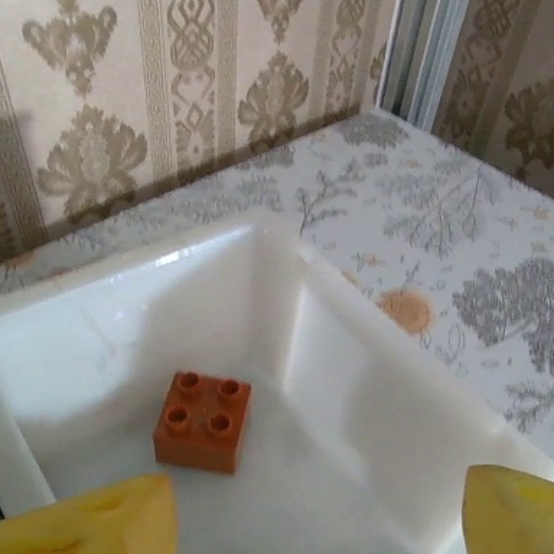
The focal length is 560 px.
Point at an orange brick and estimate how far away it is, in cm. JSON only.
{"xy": [204, 414], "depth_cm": 21.6}
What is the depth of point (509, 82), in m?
0.44
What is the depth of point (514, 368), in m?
0.28
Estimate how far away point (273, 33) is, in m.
0.36
